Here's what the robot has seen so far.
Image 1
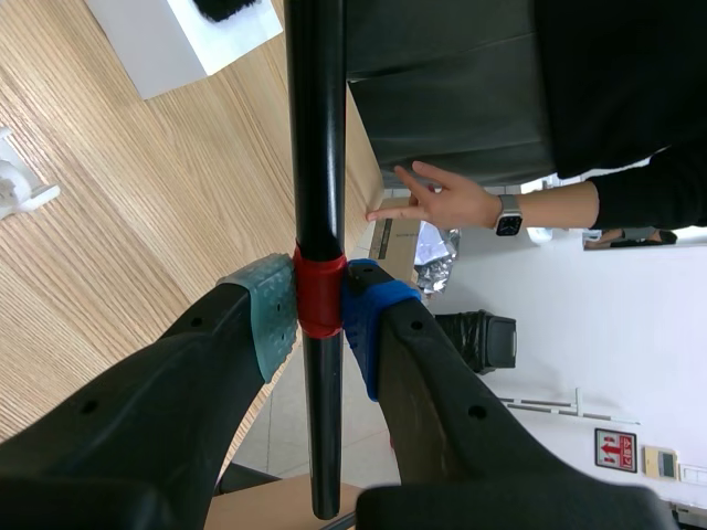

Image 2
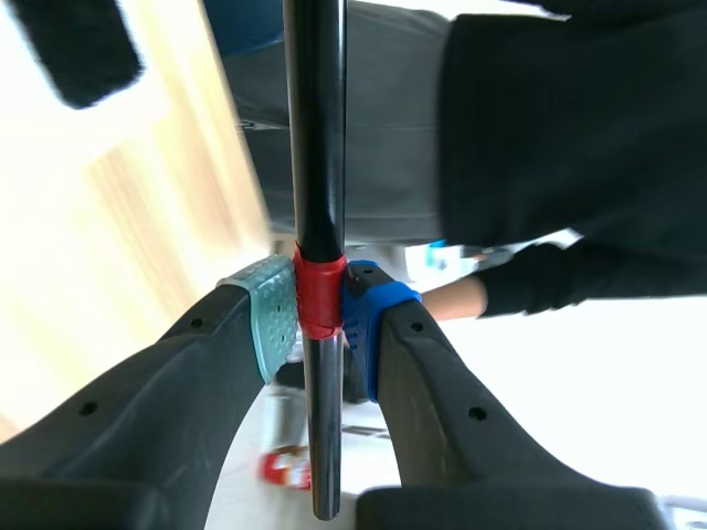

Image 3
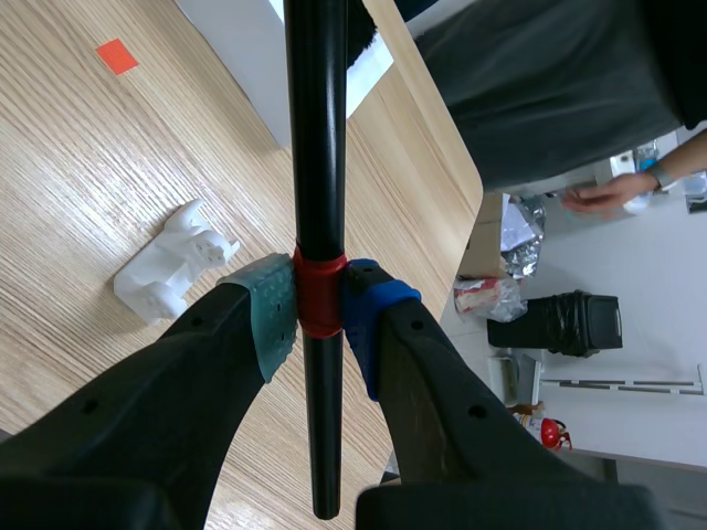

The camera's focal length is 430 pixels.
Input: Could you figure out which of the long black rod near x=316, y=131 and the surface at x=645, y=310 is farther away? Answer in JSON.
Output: {"estimate": "surface at x=645, y=310"}
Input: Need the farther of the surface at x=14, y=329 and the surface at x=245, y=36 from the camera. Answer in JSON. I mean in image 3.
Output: {"estimate": "surface at x=245, y=36"}
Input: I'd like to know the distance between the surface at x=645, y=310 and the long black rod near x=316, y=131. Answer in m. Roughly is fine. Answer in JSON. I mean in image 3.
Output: {"estimate_m": 2.3}
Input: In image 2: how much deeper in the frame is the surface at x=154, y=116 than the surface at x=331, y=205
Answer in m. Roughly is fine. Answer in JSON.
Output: {"estimate_m": 0.2}
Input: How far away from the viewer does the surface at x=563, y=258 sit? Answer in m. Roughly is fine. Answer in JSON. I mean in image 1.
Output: {"estimate_m": 2.1}
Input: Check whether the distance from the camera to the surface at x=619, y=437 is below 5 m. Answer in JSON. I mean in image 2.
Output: {"estimate": true}
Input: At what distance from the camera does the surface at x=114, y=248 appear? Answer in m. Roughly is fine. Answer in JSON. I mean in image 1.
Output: {"estimate_m": 0.3}
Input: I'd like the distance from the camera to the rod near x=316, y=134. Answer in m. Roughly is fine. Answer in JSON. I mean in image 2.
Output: {"estimate_m": 0.1}
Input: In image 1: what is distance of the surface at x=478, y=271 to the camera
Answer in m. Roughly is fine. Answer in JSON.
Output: {"estimate_m": 2.3}
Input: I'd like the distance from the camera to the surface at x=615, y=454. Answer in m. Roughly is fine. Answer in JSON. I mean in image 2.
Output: {"estimate_m": 2.0}
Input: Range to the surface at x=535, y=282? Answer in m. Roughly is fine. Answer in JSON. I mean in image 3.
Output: {"estimate_m": 2.3}
